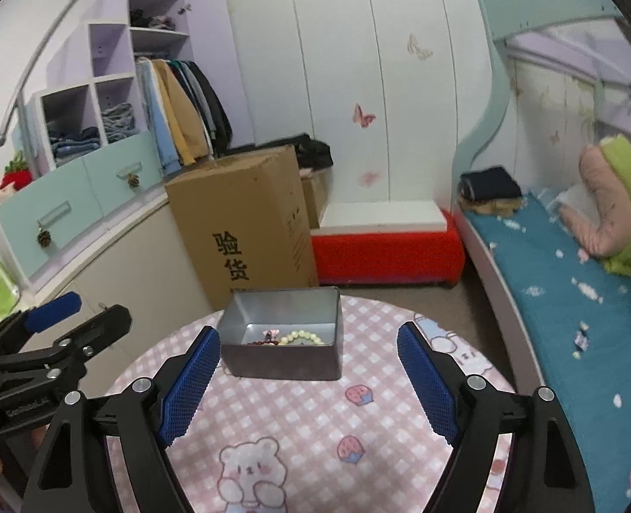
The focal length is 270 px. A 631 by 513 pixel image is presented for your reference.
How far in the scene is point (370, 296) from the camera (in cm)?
144.5

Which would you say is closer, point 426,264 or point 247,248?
point 247,248

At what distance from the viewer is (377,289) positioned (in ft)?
4.882

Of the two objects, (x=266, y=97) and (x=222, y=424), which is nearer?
(x=222, y=424)

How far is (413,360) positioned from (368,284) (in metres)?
1.469

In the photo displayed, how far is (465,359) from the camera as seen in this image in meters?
0.279

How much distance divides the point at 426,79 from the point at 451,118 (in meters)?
0.249

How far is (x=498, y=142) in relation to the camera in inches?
46.27

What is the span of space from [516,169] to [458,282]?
2.612 ft

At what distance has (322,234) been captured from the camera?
1.357 metres

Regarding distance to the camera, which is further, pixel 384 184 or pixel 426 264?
pixel 384 184

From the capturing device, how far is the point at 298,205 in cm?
109.6

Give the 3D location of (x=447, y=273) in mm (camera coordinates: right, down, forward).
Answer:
(701, 86, 1311)

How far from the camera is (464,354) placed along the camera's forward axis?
286 millimetres

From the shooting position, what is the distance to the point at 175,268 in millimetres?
1000

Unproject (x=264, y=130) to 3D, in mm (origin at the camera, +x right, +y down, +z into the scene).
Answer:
(-289, -730, 1425)

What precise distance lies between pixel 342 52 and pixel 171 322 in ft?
5.056
